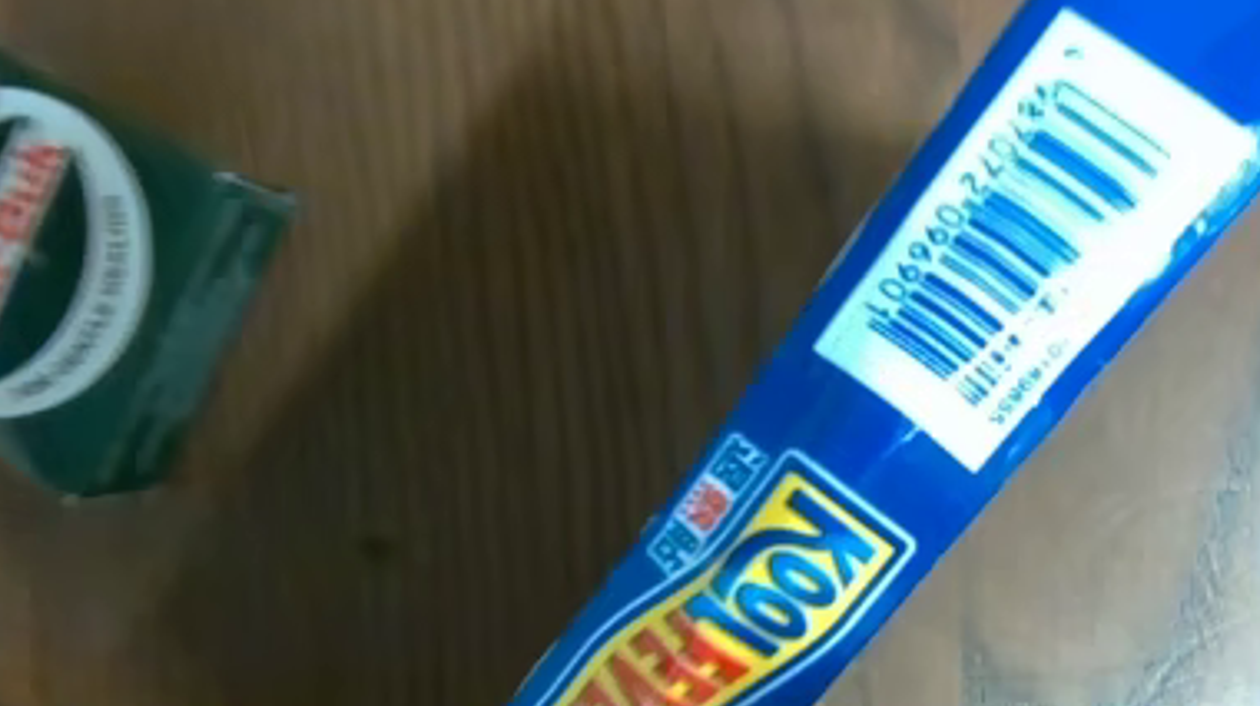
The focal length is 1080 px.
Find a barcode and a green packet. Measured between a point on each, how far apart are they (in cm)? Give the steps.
Barcode: at (1099, 157), depth ~ 8.5 cm
Green packet: at (38, 296), depth ~ 18.1 cm
Difference in the image plane ~ 14.0 cm
Depth difference = 18.1 - 8.5 = 9.6 cm
Straight-line distance = sqrt(difference in the image plane**2 + depth difference**2) = sqrt(14.0**2 + 9.6**2) = 17.0 cm
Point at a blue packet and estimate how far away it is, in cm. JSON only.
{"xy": [1178, 54], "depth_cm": 8.4}
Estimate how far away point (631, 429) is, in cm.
19.5
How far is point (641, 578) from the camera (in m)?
0.090
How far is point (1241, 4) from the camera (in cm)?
8.4
